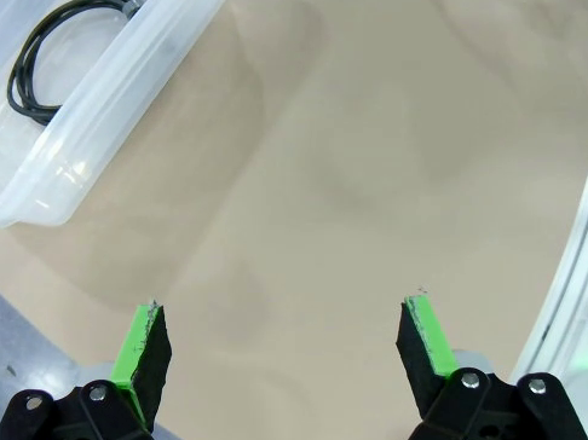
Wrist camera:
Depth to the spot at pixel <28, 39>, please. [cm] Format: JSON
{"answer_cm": 35.5}

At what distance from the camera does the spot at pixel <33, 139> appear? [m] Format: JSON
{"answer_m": 0.359}

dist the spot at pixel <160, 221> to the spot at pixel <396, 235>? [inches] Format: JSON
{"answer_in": 7.7}

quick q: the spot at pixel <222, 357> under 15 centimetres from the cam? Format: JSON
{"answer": false}

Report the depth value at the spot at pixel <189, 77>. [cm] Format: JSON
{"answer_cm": 38.3}

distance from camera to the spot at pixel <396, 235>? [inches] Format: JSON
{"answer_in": 13.9}

